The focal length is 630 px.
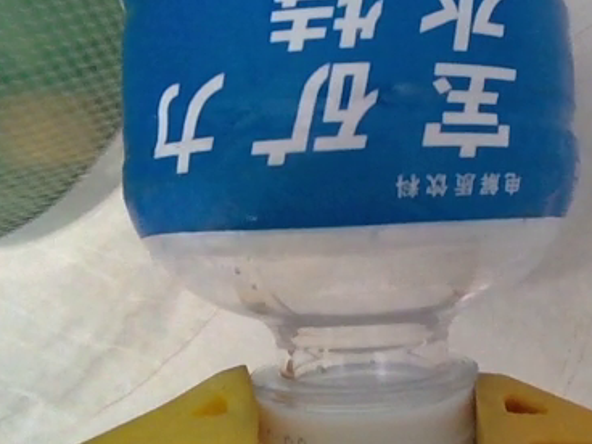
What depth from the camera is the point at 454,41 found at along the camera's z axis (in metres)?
0.07

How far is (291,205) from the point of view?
6.5cm

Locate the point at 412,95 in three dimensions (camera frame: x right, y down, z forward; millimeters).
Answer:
(12, -13, 64)

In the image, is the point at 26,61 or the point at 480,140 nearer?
the point at 480,140

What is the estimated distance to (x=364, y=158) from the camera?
63mm

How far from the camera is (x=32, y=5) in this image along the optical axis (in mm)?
127

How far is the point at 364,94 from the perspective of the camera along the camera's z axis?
2.49 inches

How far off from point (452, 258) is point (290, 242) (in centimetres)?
1.8

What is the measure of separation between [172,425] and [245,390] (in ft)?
0.04

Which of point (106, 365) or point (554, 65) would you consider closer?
point (554, 65)

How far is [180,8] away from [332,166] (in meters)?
0.03

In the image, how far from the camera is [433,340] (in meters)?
0.08

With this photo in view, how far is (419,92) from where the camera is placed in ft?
0.21

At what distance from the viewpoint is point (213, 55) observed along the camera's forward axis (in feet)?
0.22

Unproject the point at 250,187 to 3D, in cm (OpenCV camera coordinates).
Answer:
(-0.5, -0.4, 6.6)

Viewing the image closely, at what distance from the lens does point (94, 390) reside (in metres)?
0.19

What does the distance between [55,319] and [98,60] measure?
3.56 inches

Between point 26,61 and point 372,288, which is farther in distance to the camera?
point 26,61

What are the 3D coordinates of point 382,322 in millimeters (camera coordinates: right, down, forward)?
(10, 12, 74)

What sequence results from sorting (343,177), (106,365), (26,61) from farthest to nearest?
(106,365) → (26,61) → (343,177)

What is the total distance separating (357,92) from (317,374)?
0.114 ft

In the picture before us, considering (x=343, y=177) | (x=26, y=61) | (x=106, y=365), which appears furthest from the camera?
(x=106, y=365)

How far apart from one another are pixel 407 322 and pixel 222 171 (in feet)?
0.09
